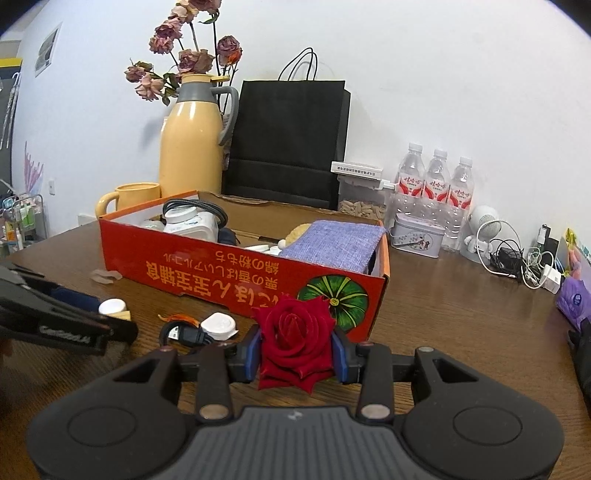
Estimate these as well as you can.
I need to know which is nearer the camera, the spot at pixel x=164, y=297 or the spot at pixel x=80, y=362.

spot at pixel x=80, y=362

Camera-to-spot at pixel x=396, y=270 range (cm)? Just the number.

42.6

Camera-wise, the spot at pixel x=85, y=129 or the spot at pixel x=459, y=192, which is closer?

spot at pixel x=459, y=192

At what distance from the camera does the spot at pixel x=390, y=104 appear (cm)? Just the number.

54.8

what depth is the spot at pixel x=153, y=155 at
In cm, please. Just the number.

80.1

